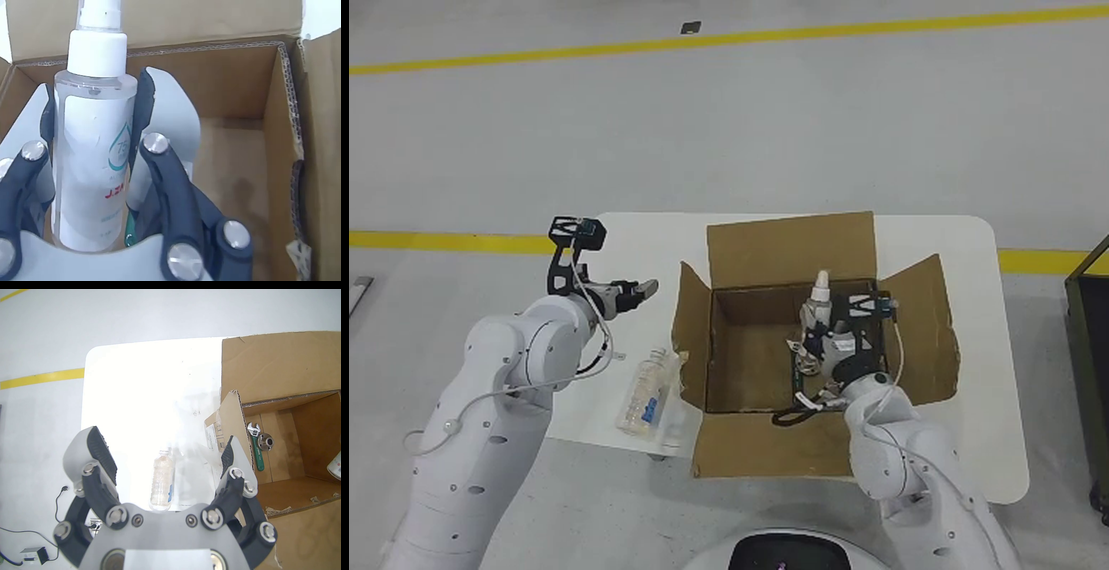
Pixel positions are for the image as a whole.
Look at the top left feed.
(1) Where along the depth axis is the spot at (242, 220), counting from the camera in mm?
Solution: approximately 325 millimetres
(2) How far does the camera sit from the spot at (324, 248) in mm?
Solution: approximately 170 millimetres
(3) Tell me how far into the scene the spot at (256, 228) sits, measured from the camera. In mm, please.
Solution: approximately 321 millimetres
